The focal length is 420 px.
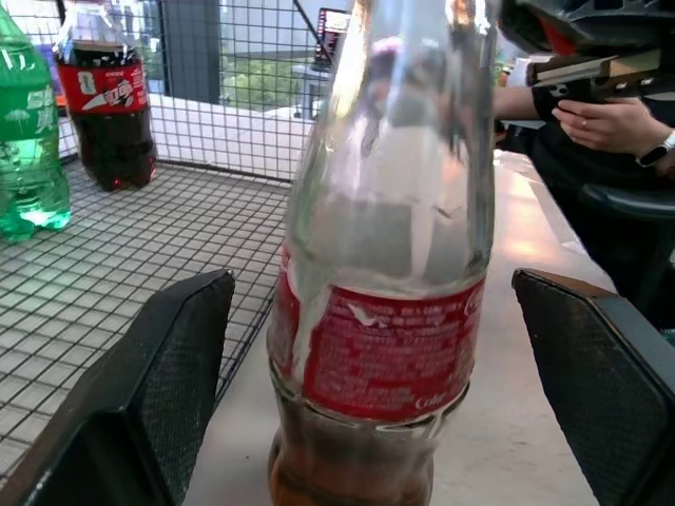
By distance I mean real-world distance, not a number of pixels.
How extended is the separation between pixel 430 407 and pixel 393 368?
16 millimetres

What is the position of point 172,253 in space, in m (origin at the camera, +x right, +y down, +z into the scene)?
(-0.115, 0.002, 0.284)

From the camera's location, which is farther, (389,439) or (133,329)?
(389,439)

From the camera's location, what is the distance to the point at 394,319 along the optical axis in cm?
8.2

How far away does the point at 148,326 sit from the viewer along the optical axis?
6.9 cm

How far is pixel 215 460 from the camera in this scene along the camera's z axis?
0.149 m

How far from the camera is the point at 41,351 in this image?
0.642ft

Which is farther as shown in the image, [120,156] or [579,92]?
[120,156]

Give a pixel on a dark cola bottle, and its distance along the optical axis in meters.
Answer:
(105, 105), 0.321 meters

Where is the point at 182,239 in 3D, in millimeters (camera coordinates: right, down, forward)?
(-114, -8, 301)

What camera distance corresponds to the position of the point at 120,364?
62 millimetres

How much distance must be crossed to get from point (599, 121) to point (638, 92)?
58.7 centimetres

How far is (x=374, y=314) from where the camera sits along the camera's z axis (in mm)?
82

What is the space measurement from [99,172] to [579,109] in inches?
26.34

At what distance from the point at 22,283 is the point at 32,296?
18 millimetres

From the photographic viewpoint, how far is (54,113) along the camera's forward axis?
0.884ft

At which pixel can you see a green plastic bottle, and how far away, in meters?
(26,158), 0.259 meters

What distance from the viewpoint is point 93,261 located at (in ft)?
0.875

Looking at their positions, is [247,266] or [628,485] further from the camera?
[247,266]
